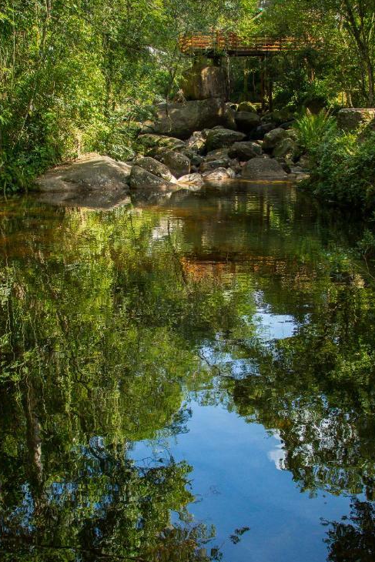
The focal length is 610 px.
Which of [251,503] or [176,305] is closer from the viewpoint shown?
[251,503]

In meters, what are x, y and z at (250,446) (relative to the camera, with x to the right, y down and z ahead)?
(0.33, 0.87, 3.19)

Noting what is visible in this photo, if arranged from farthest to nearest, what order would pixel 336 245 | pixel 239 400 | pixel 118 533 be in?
pixel 336 245 → pixel 239 400 → pixel 118 533

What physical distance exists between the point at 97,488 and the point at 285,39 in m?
31.6

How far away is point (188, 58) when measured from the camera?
1237 inches

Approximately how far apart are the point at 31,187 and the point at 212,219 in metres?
6.47

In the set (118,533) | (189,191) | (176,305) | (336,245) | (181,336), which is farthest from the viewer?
(189,191)

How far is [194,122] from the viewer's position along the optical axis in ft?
96.9

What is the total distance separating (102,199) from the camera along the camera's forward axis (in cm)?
1518

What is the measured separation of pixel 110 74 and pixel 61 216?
34.5 ft

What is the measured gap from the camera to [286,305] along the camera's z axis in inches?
228

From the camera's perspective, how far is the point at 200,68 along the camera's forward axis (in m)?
31.8

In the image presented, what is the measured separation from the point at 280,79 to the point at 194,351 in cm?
3052

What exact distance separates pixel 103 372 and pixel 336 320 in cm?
217

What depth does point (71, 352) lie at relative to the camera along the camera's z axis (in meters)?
4.45

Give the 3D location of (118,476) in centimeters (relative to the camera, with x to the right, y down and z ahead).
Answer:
(-33, 93, 289)

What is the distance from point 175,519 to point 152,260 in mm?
5420

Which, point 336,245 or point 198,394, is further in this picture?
point 336,245

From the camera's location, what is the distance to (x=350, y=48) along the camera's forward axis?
26.5 m

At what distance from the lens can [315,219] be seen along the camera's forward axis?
37.7ft

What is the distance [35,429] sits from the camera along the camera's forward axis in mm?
3305

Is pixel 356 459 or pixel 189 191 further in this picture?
pixel 189 191

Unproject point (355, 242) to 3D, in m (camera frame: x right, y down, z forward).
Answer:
(2.47, -0.56, 8.99)
